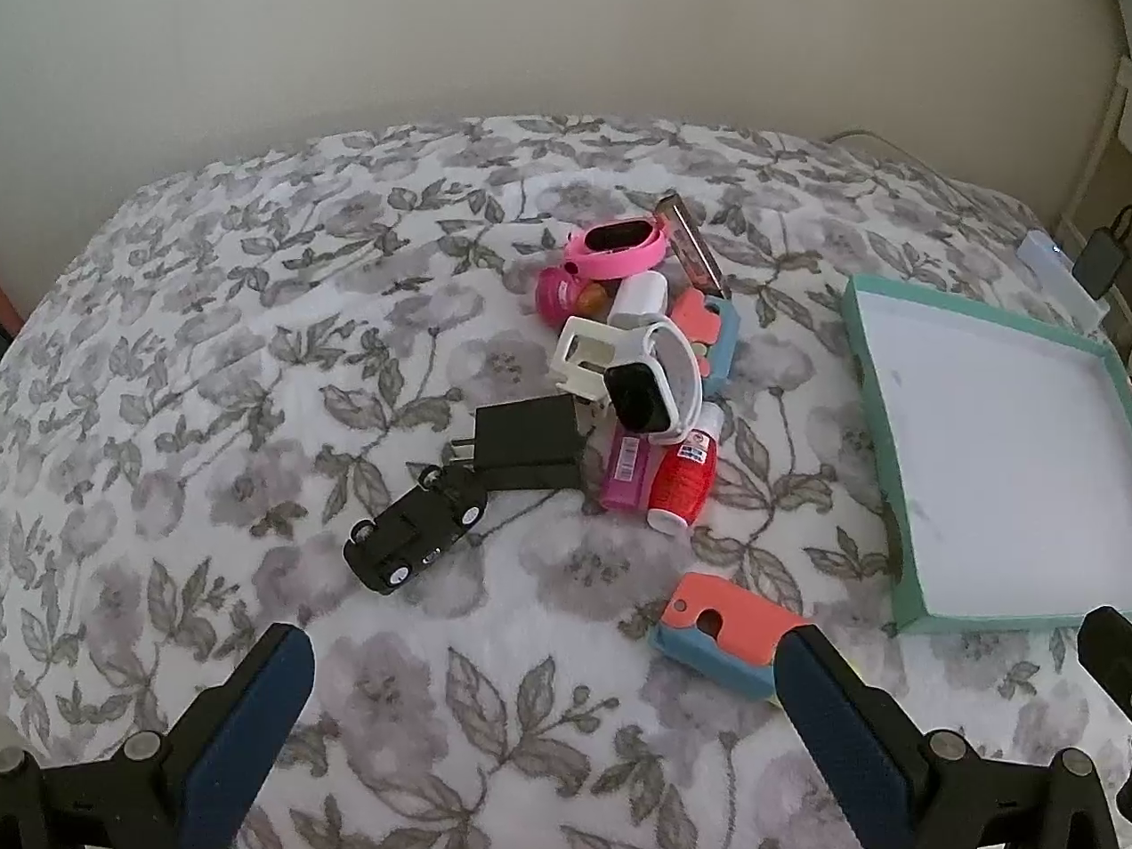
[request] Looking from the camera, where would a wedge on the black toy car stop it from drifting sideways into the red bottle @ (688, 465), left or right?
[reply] Right
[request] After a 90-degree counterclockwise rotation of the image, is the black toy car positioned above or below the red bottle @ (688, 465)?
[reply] Below
